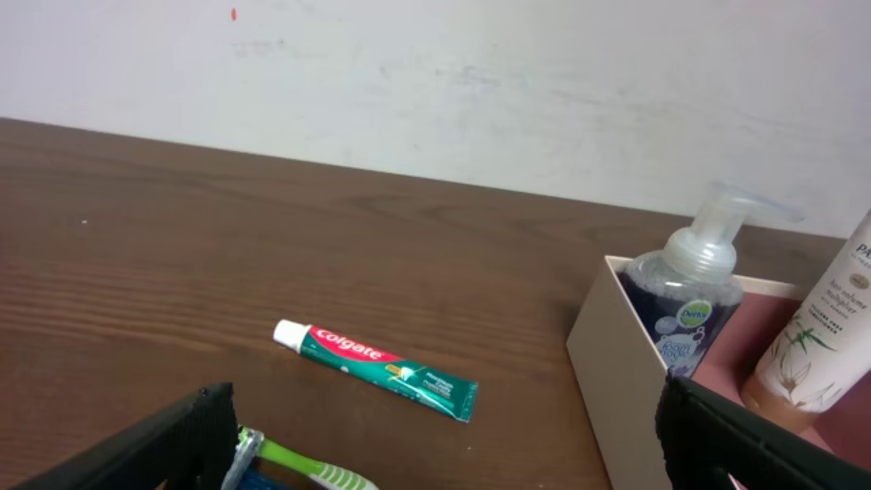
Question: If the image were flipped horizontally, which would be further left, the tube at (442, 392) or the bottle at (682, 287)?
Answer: the bottle

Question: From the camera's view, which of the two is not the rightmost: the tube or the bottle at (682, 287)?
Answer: the tube

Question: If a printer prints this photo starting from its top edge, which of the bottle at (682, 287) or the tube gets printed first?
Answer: the bottle

